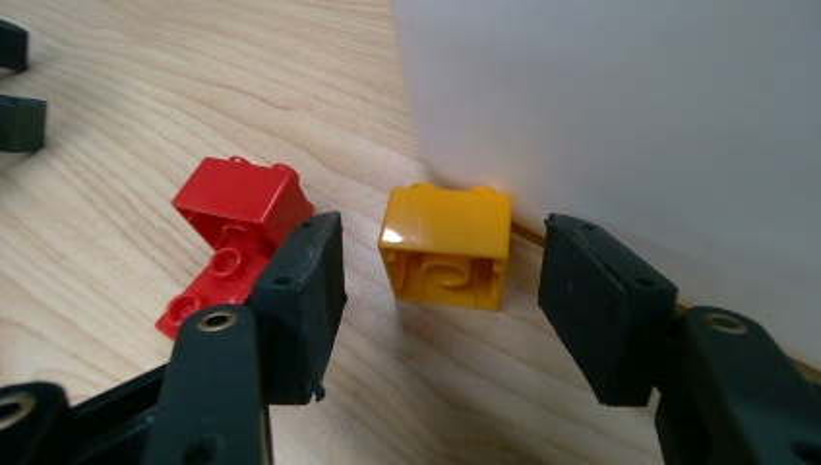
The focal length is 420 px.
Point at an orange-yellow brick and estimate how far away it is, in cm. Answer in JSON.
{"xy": [446, 248], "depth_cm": 10.3}
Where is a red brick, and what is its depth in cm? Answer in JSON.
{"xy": [237, 227], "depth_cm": 12.3}
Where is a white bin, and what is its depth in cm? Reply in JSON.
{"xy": [630, 124], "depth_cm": 7.6}
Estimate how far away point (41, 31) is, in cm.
25.4
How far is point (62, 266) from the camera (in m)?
0.15
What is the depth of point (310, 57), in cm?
20.6
